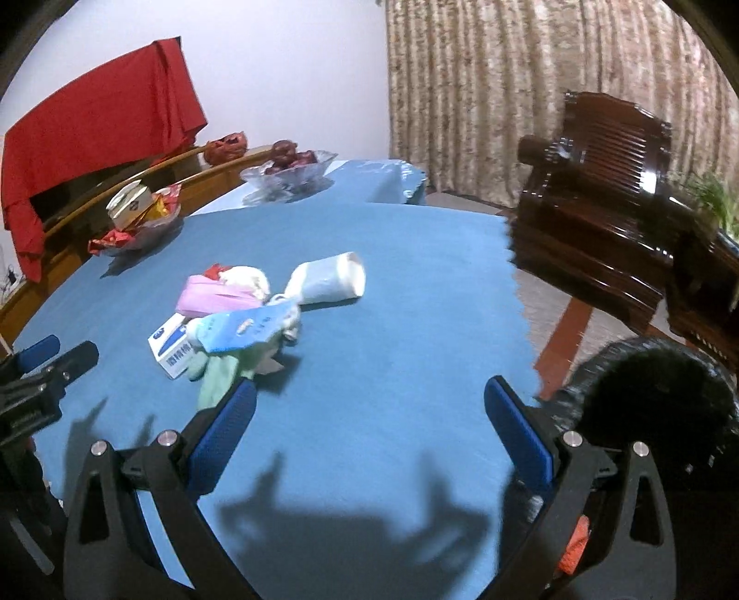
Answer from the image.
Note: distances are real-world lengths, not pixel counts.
The spot at pixel (174, 164) lies at a distance from the spot at pixel (212, 321) of about 130 cm.
Between the spot at pixel (389, 240) and the spot at pixel (189, 359), the one lying at greater depth is the spot at pixel (389, 240).
Between the spot at pixel (174, 164) and the spot at pixel (212, 321), the greater distance from the camera belongs to the spot at pixel (174, 164).
The camera is separated from the spot at pixel (139, 216) by 50 cm.
The distance of the spot at pixel (189, 359) from the spot at pixel (389, 240) is about 32 cm.
The vector from the spot at pixel (460, 138) to the spot at pixel (258, 160) has a length of 151 cm.
The depth of the spot at pixel (258, 160) is 127 cm.
